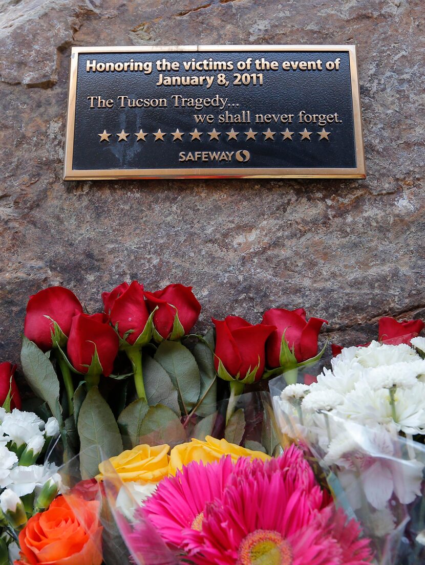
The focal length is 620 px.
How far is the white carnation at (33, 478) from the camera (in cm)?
42.8
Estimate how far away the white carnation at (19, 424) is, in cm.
46.9
